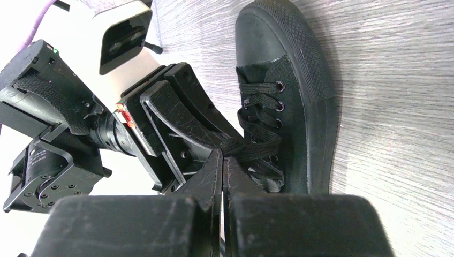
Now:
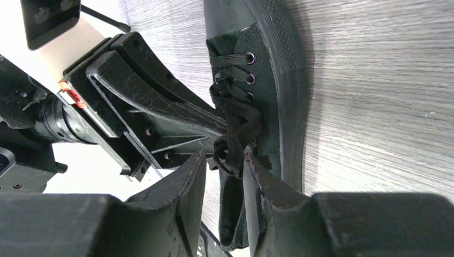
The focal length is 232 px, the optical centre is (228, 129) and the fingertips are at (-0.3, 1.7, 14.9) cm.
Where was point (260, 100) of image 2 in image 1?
[288, 127]
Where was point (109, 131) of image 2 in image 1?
[149, 150]
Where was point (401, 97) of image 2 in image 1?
[434, 131]
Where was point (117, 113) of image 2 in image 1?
[159, 135]
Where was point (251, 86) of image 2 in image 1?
[279, 113]
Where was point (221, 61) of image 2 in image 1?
[250, 88]
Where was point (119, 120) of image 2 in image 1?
[160, 142]
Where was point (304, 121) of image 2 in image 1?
[332, 149]
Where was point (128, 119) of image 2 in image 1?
[168, 142]
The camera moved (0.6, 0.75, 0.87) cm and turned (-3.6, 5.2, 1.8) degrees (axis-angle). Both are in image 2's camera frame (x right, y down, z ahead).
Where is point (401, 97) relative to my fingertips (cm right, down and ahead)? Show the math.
In image 1: (434, 131)
Lens distortion: small
Without the rotation = (434, 131) rotated by (3.6, -5.2, -1.8) degrees = (399, 111)
Shift in y = 111 - 97 = 14 px
Pixels from centre = 111 - 129 = -18 px
Depth = (focal length * move down - pixels from centre * move ahead) / shift = (232 * 0.75 - (-18) * 0.87) / 14 = (174 - (-15.66)) / 14 = 189.66 / 14 = 13.5 cm
Right of the camera ~ 10.2 cm
Down from the camera ~ -1.9 cm
From the fingertips = (right, down, depth) - fingertips = (10.2, -1.9, 13.5) - (-0.3, 1.7, 14.9) = (10.5, -3.6, -1.4) cm
Is that point where the fingertips would close? no
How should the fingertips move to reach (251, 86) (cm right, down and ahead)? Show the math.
In image 1: (279, 113)
Lens distortion: small
Without the rotation = (279, 113) rotated by (3.6, -5.2, -1.8) degrees = (257, 97)
Shift in y = 97 - 86 = 11 px
Pixels from centre = 97 - 129 = -32 px
Depth = (focal length * move down - pixels from centre * move ahead) / shift = (232 * 0.75 - (-32) * 0.87) / 11 = (174 - (-27.84)) / 11 = 201.84 / 11 = 18.3 cm
Right of the camera = (x - centre x) * depth / focal length = (251 - 228) * 18.3 / 232 = 1.8 cm
Down from the camera = (y - centre y) * depth / focal length = (86 - 129) * 18.3 / 232 = -3.4 cm
From the fingertips = (right, down, depth) - fingertips = (1.8, -3.4, 18.3) - (-0.3, 1.7, 14.9) = (2.1, -5.1, 3.4) cm
Is that point where the fingertips would close? no
